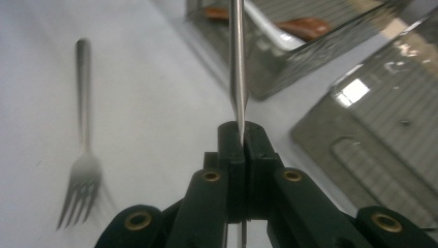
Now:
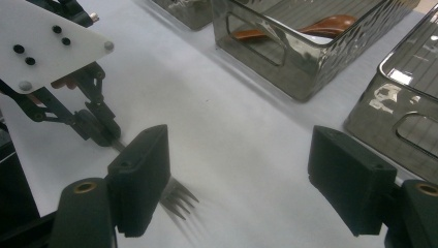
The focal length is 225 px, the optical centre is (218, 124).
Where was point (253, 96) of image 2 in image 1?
[212, 83]
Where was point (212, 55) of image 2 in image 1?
[179, 27]
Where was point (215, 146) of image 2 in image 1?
[160, 128]
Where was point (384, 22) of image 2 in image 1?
[352, 38]
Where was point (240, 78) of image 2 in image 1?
[203, 60]
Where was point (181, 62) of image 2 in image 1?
[143, 27]
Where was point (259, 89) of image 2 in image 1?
[220, 77]
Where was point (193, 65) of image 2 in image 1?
[156, 34]
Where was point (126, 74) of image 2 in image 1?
[75, 25]
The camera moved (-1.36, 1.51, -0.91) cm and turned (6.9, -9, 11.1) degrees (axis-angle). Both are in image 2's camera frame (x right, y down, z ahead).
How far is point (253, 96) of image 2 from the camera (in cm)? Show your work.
In image 1: (212, 83)
Lens distortion: small
With the camera's turn undone = (212, 83) rotated by (-6.9, 9, -11.1) degrees = (242, 109)
Disparity in y = 109 − 96 = 13 px
Pixels from centre = 109 − 124 = -15 px
Depth = (focal length × move down − pixels from centre × move ahead) / disparity = (225 × 1.51 − (-15) × (-0.91)) / 13 = (339.75 − 13.65) / 13 = 326.1 / 13 = 25.1 cm
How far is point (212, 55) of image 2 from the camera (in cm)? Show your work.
In image 1: (179, 27)
Lens distortion: small
With the camera's turn undone = (179, 27) rotated by (-6.9, 9, -11.1) degrees = (201, 64)
Disparity in x = 201 − 212 = -11 px
Pixels from centre = 201 − 218 = -17 px
Depth = (focal length × move right − pixels from centre × move ahead) / disparity = (225 × (-1.36) − (-17) × (-0.91)) / (-11) = (-306 − 15.47) / (-11) = -321.47 / (-11) = 29.2 cm
